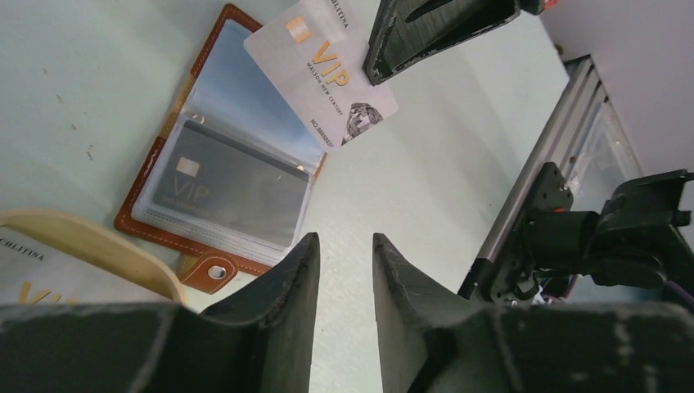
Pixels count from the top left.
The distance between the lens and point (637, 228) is 28 centimeters.
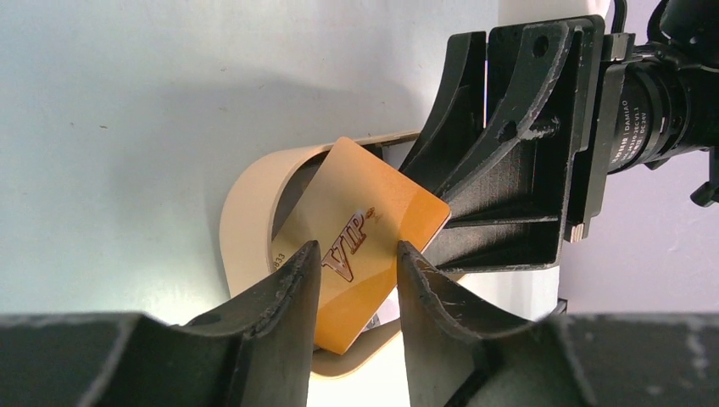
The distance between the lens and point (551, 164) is 15 centimeters.
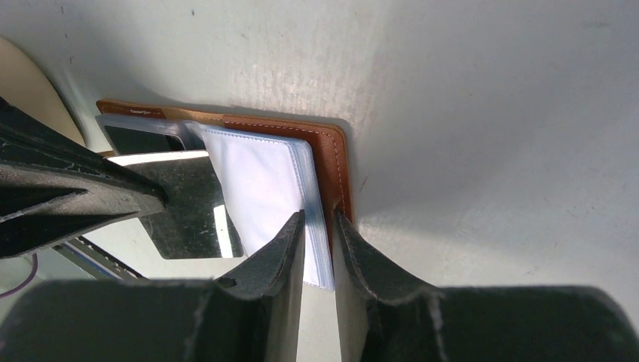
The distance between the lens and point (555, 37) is 8 centimeters.
